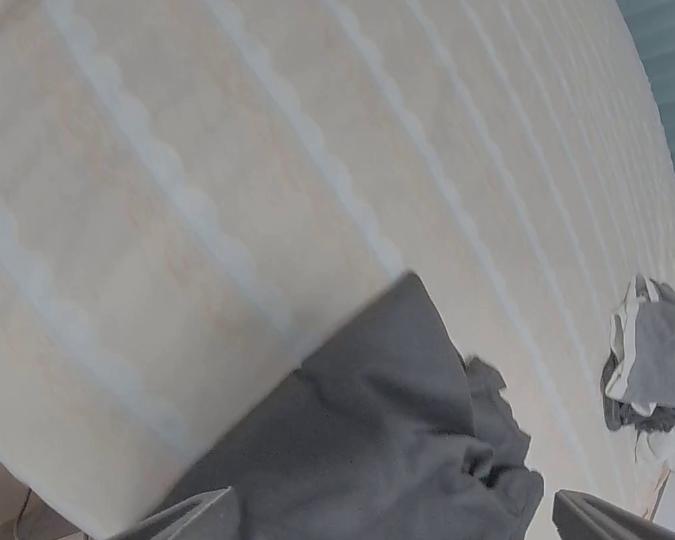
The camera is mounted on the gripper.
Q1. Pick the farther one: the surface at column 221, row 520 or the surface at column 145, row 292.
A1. The surface at column 145, row 292.

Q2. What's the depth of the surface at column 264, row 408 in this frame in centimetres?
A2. ~15.9 centimetres.

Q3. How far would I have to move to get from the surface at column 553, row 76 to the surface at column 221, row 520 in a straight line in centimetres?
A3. ~51.4 centimetres.

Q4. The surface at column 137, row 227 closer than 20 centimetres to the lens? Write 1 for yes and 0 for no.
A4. 1

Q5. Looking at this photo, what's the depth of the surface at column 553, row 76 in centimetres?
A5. ~35.7 centimetres.

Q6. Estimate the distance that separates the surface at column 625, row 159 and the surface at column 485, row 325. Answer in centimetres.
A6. ~52.3 centimetres.

